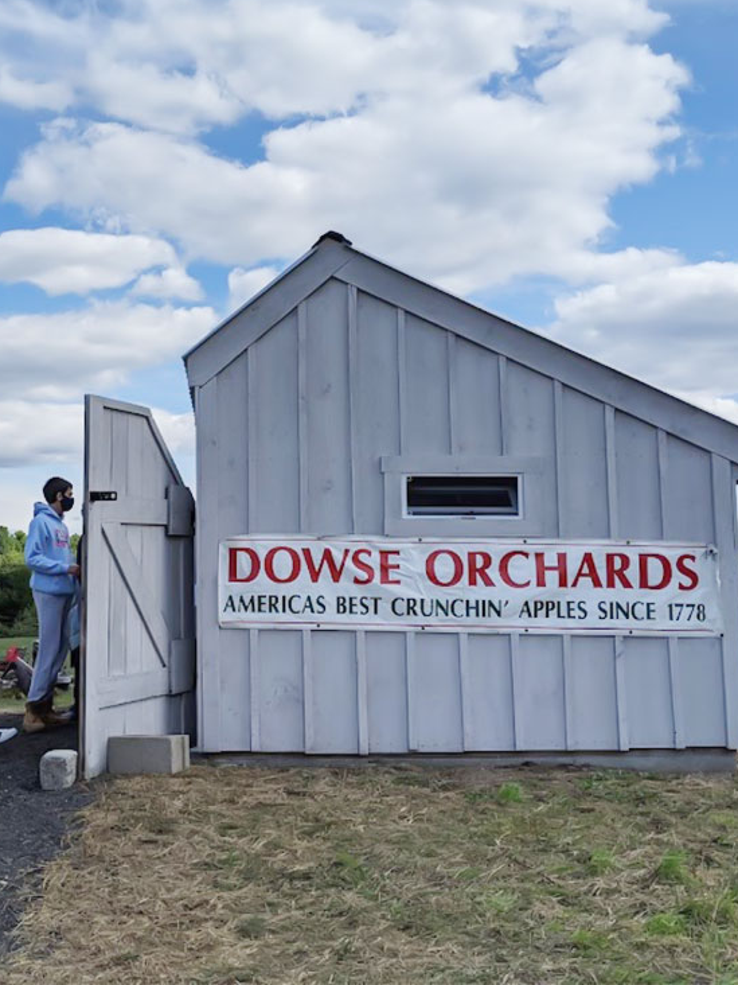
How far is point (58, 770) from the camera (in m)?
6.863
